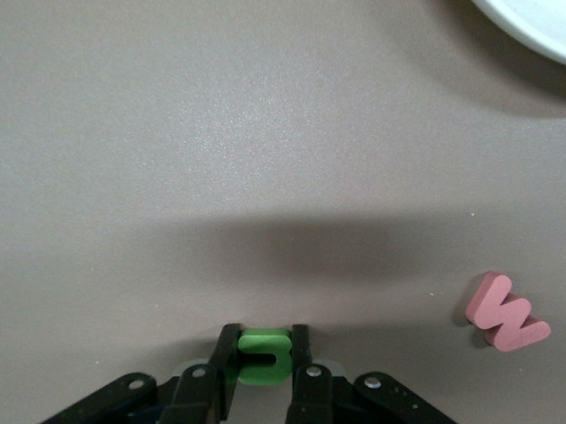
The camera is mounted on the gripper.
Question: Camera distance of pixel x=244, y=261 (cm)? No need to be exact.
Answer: Approximately 15 cm.

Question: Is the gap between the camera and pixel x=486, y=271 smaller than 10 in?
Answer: yes

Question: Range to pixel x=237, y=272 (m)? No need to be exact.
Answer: Approximately 0.15 m.

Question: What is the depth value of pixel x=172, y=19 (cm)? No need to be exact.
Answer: Estimated at 14 cm.

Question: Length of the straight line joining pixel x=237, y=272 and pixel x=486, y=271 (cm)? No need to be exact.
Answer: I get 11 cm.

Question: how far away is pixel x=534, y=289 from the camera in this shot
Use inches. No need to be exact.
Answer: The depth is 6 in.

